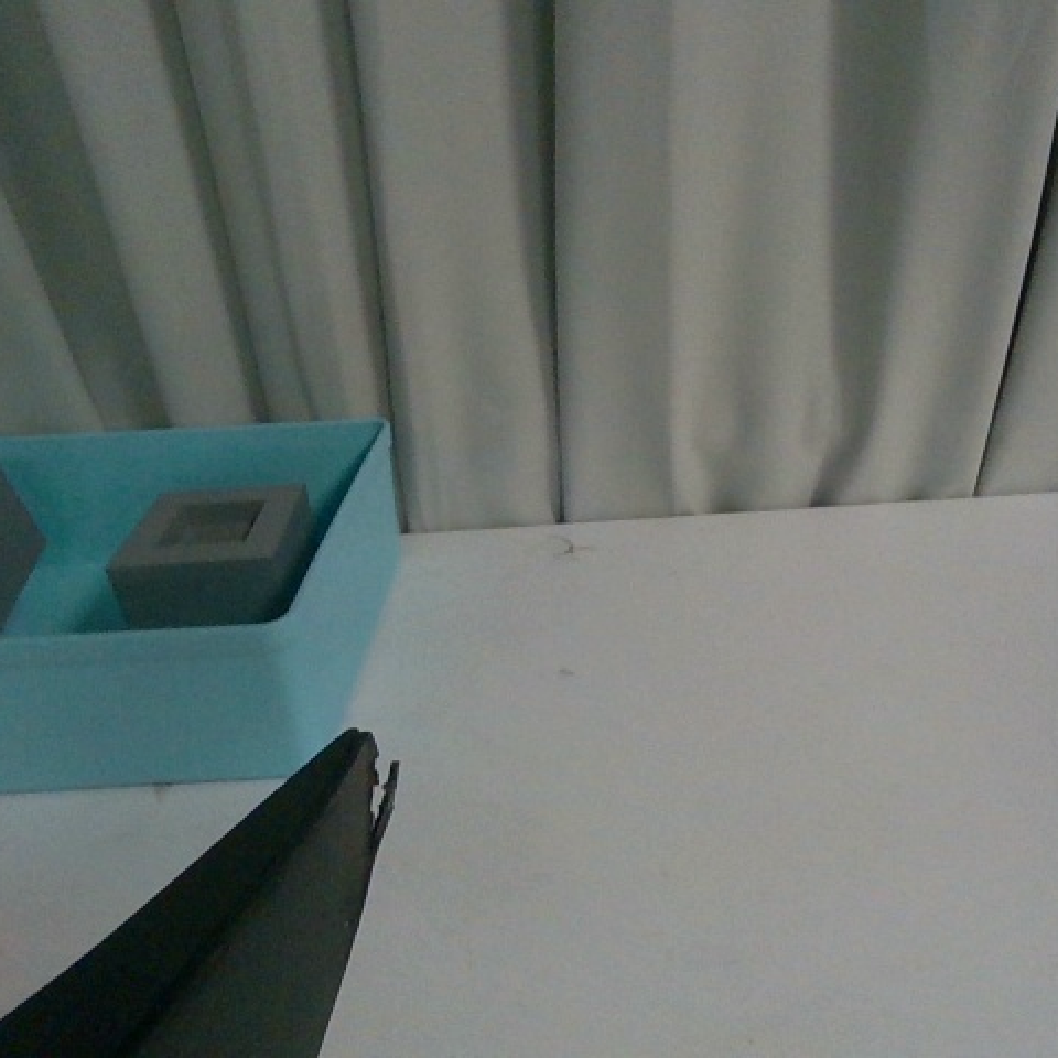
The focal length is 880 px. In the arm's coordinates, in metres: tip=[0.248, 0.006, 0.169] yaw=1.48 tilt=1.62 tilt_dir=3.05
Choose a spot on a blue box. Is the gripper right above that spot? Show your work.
Blue box: pixel (122, 726)
Going straight down, the gripper lands: below the picture
Error right in the picture ≈ -0.262 m
Error up in the picture ≈ 0.256 m
Picture right, in the arm's axes = (cos(yaw), sin(yaw)) = (cos(1.48), sin(1.48)) = (0.091, 0.996)
Picture up, in the arm's axes = (-sin(yaw), cos(yaw)) = (-0.996, 0.091)
Move = error right × picture right + error up × picture up = -0.262 × (0.091, 0.996) + 0.256 × (-0.996, 0.091) = (-0.279, -0.238) m
Goal = tip + move = (0.248, 0.006) + (-0.279, -0.238) = (-0.031, -0.232) m
Length of the move = √((-0.279)² + (-0.238)²) = 0.367 m
Lined up (within 0.02 m)? 0.367 ≥ 0.02, so no
